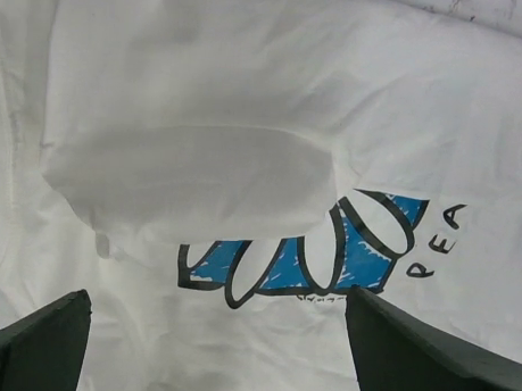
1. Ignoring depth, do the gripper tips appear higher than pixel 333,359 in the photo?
Yes.
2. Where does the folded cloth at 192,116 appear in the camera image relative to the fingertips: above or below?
Above.
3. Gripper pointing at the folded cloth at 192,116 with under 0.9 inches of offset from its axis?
No.
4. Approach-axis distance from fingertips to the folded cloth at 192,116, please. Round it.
7 inches.
